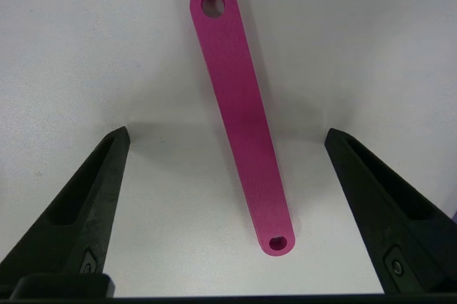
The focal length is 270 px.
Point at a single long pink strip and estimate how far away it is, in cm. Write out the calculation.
Location: (244, 134)
Edge pixels: (225, 130), (266, 119)
Apparent span = √((266 - 225)² + (130 - 119)²) = 42 px
True span ≈ 1.8 cm
Distance = focal length · true span / apparent span = 270 · 1.8 / 42 = 11.6 cm
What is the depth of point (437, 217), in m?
0.076
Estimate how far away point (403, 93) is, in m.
0.120
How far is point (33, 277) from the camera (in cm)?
5.8
